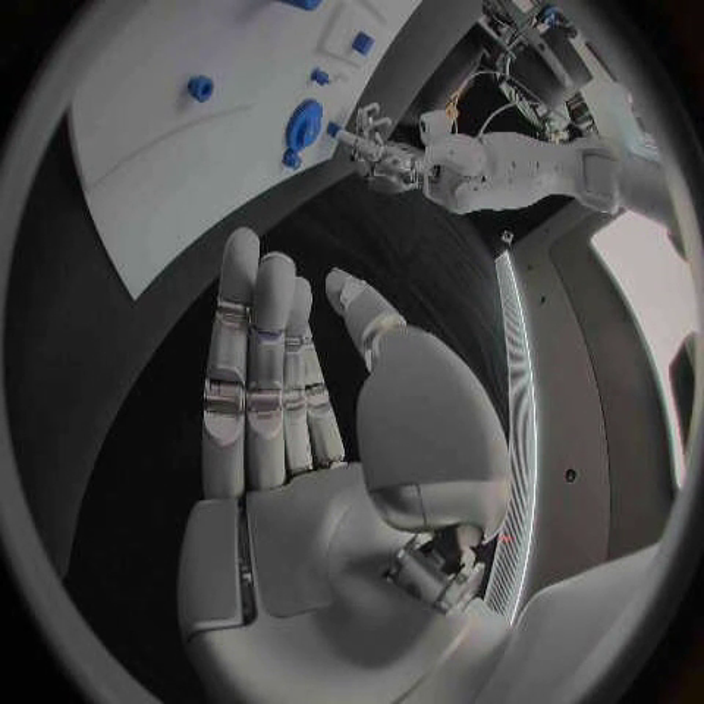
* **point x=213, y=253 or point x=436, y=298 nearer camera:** Point x=213, y=253
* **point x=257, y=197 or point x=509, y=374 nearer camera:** Point x=257, y=197
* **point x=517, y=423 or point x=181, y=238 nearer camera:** Point x=181, y=238
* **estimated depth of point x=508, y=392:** 116.5 cm
